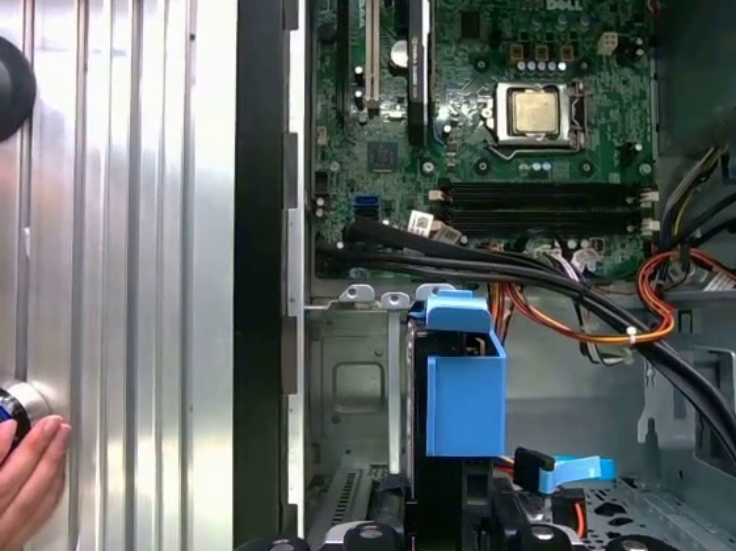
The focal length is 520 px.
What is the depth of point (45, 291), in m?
0.37
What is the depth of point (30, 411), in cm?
35.7
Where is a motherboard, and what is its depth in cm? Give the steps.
Position in the image: (482, 93)
Endpoints: (315, 123), (652, 123)
Span in the image = 652 - 315 = 337 px
True span ≈ 24.3 cm
Depth = focal length · true span / span in the image = 520 · 24.3 / 337 = 37.5 cm
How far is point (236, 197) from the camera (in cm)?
20.6
